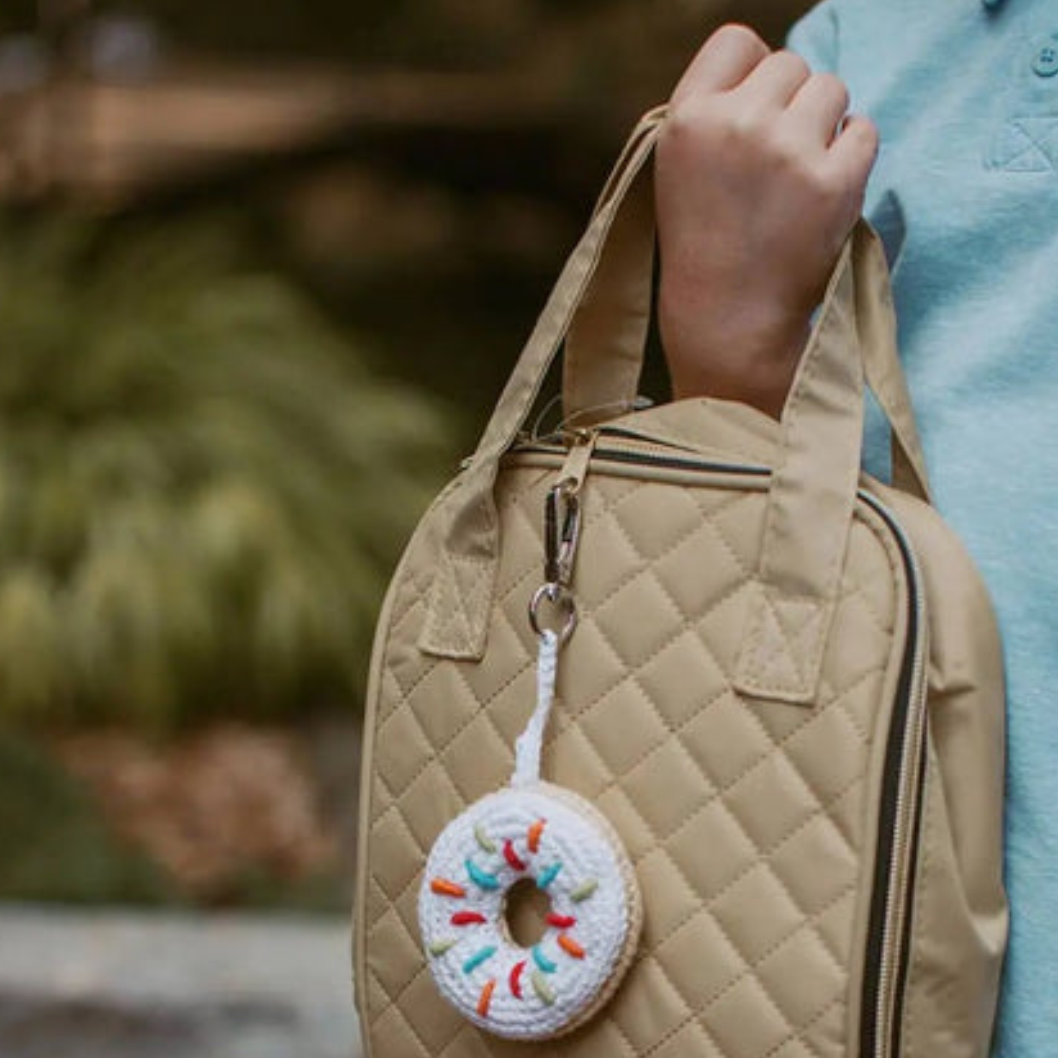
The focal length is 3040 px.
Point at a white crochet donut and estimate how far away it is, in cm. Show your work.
Position in the image: (573, 915)
Edge pixels: (522, 1038), (535, 784)
Size in the image = sqrt((535 - 522)**2 + (1038 - 784)**2) = 254 px
Physical size ~ 7.6 cm
Depth = focal length * physical size / size in the image = 3040 * 7.6 / 254 = 91.0 cm
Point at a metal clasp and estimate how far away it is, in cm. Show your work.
Position in the image: (558, 561)
Edge pixels: (553, 633), (566, 478)
Size in the image = sqrt((566 - 553)**2 + (633 - 478)**2) = 156 px
Physical size ~ 4.7 cm
Depth = focal length * physical size / size in the image = 3040 * 4.7 / 156 = 91.6 cm
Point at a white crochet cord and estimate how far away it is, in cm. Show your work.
Position in the image: (540, 715)
Edge pixels: (525, 784), (553, 630)
Size in the image = sqrt((553 - 525)**2 + (784 - 630)**2) = 157 px
Physical size ~ 4.7 cm
Depth = focal length * physical size / size in the image = 3040 * 4.7 / 157 = 91.0 cm
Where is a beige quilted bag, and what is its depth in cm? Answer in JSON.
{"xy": [715, 799], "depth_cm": 88.8}
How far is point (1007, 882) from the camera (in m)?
0.892
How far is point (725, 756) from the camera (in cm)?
88.5
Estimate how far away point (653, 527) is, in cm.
90.9
